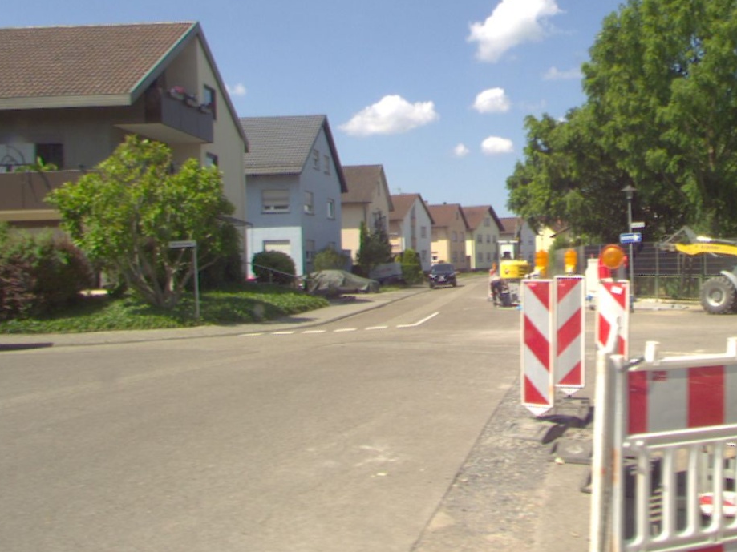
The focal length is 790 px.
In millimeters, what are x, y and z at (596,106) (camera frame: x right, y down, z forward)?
(8505, -6126, 28395)

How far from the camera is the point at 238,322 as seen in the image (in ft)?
74.4

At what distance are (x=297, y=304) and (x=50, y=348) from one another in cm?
1116

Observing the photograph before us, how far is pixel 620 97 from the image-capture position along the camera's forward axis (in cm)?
2710

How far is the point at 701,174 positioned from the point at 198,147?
19.4 meters

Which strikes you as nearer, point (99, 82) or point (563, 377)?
point (563, 377)

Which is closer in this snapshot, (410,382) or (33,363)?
(410,382)

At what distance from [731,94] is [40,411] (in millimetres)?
23678

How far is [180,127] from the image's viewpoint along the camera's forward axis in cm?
2944

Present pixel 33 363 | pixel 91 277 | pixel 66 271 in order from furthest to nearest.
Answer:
pixel 91 277 > pixel 66 271 > pixel 33 363

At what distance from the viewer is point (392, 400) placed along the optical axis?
27.6ft

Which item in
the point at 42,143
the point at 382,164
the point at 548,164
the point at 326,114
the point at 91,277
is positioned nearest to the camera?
the point at 91,277

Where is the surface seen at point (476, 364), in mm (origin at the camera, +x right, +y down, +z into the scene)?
(1524, 1200, 10914)

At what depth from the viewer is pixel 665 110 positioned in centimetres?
2638

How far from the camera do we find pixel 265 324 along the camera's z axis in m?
22.4

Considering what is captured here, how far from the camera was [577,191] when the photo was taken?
31148 millimetres

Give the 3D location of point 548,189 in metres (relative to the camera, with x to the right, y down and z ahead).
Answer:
(7.65, -3.52, 32.64)

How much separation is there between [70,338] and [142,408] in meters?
12.6

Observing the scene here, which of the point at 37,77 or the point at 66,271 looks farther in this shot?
the point at 37,77

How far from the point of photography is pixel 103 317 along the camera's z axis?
21.4 metres

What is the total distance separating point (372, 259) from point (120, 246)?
105ft

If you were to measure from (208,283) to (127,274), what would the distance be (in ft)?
12.0

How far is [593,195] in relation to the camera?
35.0 m
